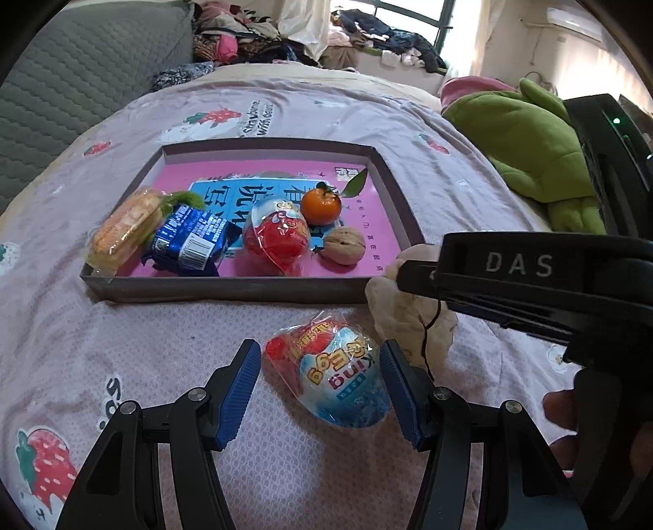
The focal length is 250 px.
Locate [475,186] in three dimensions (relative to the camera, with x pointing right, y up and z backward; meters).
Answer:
(0.266, 0.163, -0.361)

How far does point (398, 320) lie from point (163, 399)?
15.5 centimetres

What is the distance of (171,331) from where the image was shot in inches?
6.17

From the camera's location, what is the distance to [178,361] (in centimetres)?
14.5

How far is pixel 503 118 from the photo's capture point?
1.351ft

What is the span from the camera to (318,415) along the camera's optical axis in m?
0.117

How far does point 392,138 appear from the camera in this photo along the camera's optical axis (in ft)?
1.343

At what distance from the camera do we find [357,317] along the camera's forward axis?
187mm

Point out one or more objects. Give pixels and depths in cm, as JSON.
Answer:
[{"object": "wrapped cracker pack", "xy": [125, 226], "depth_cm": 15.4}, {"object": "strawberry-print bedspread", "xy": [123, 326], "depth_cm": 15.1}, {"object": "shallow box tray", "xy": [229, 288], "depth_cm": 16.6}, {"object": "blue-and-white surprise egg", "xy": [339, 377], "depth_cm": 11.1}]

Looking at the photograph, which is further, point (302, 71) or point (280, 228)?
point (302, 71)

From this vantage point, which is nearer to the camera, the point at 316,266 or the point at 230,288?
the point at 230,288

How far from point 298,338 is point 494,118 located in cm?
70.8

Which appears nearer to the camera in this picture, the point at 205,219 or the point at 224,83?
the point at 205,219

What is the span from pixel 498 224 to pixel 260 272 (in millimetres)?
343

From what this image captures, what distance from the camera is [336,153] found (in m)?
0.314

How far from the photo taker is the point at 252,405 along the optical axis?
134mm

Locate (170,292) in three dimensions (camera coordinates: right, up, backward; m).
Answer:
(-0.113, -0.010, -0.162)

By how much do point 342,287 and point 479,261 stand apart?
0.394 feet
